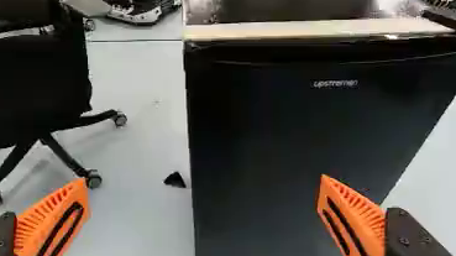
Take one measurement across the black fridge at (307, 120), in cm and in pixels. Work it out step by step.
True span ≈ 45.3 cm
Endpoints: (189, 124), (440, 116)
Span in pixels = √((440 − 189)² + (124 − 116)²) = 251 px
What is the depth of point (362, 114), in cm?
50.7
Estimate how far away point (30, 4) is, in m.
0.950
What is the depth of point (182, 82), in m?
1.805
